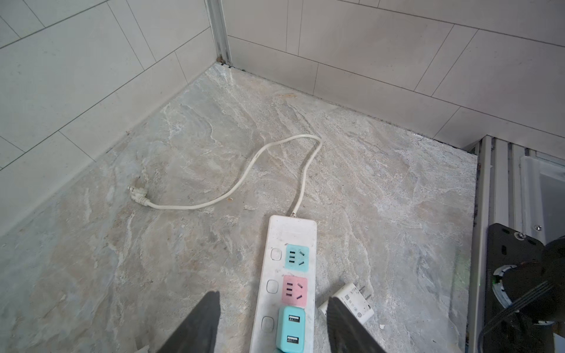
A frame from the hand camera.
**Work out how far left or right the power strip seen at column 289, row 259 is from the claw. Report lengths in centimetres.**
About 2.2 cm to the right.

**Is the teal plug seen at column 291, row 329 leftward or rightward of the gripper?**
For the teal plug seen at column 291, row 329, it's right.

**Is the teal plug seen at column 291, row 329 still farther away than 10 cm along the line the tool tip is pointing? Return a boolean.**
False

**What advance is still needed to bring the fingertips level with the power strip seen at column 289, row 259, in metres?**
Approx. 0.150 m.

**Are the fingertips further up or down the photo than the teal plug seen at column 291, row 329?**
The fingertips are further up in the photo.

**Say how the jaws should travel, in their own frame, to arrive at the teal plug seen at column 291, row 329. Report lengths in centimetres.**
You'd move 1.8 cm to the right, 14.0 cm down and 6.3 cm forward.

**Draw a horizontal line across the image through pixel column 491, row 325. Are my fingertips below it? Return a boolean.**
False.

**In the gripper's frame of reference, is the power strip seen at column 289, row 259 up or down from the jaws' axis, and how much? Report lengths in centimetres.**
Go 13.4 cm down.

